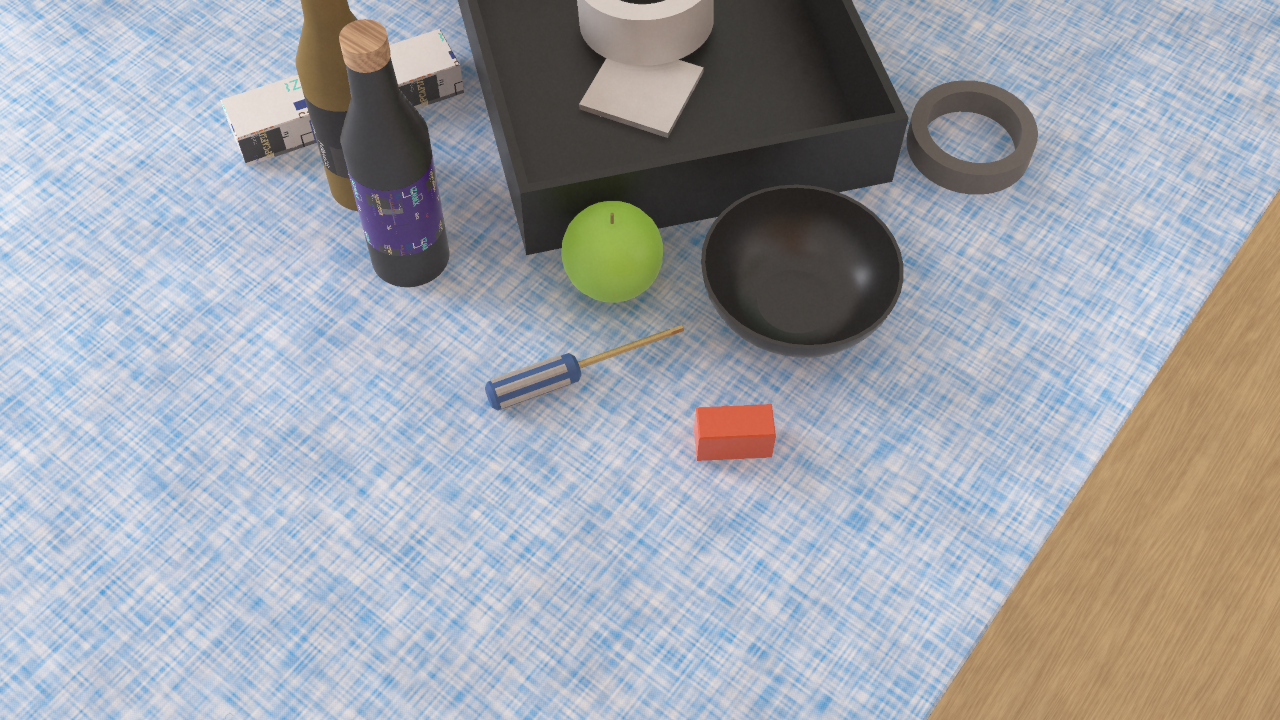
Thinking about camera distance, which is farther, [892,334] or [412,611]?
[892,334]

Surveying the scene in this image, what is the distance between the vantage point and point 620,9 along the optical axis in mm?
1128

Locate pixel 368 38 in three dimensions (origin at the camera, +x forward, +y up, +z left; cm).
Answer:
(86.9, 20.2, 17.1)

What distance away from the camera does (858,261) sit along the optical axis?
1.044 m

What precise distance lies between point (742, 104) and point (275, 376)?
0.440m

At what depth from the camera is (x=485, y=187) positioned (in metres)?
1.102

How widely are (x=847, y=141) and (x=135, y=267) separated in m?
0.552

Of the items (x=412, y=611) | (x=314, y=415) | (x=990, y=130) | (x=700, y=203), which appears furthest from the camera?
(x=990, y=130)

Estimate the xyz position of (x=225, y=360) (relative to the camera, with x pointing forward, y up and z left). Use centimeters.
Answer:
(101.2, 0.0, 30.4)

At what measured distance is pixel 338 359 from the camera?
1014mm

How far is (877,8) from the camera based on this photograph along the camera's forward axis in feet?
3.984

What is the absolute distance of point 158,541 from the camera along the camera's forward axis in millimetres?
935

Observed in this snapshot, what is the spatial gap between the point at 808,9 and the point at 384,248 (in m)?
0.444

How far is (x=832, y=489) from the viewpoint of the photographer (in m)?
0.961

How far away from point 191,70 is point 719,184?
46.6 cm

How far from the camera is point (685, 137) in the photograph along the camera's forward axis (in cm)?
112.8
